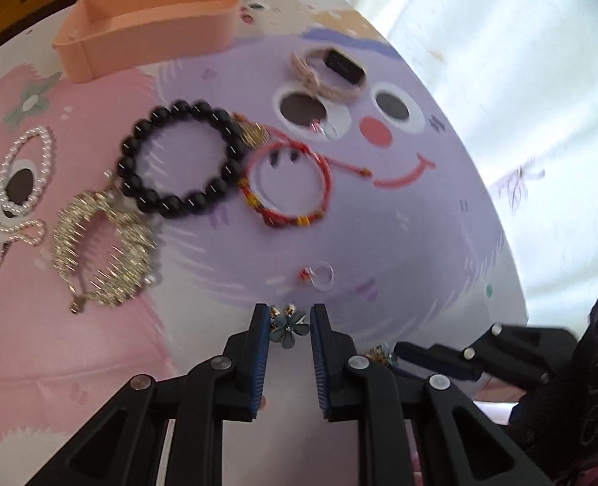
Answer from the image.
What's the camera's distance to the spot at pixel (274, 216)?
0.165 m.
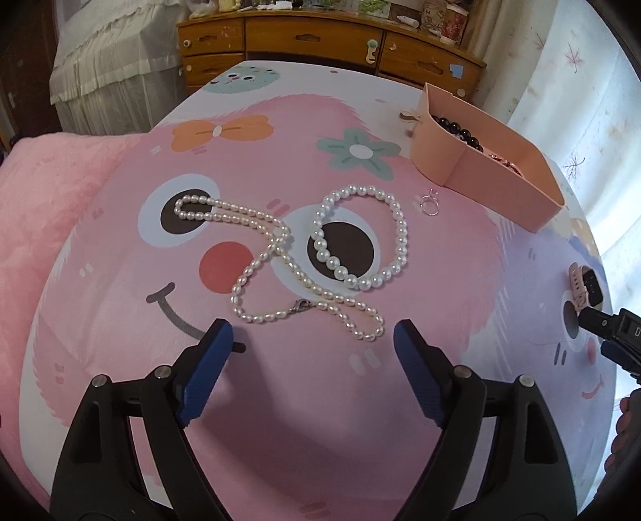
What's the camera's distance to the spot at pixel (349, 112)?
0.245 m.
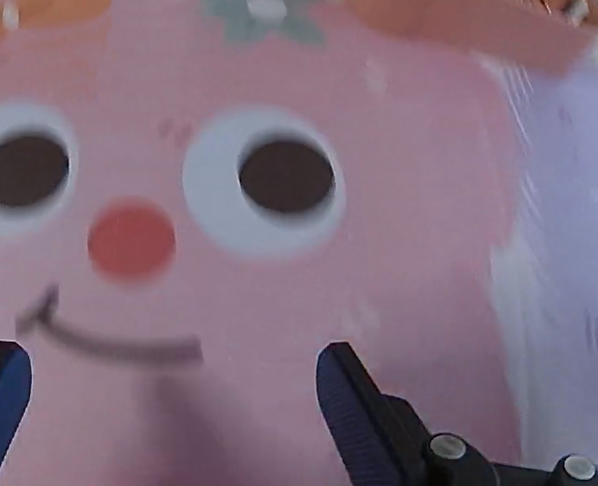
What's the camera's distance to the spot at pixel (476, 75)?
0.262 m.
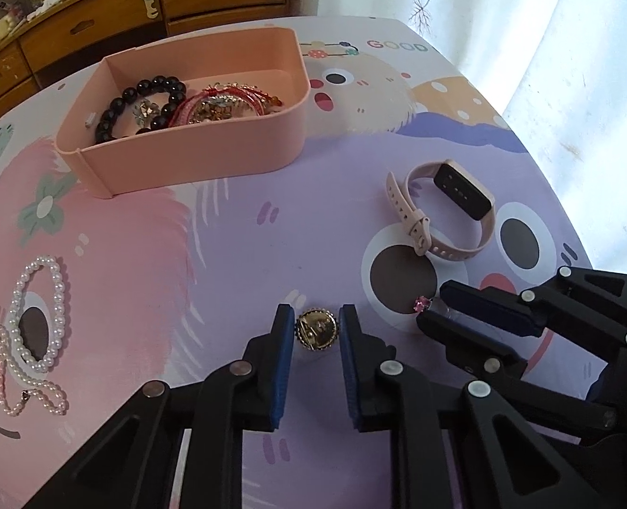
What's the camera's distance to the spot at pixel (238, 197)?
0.171 m.
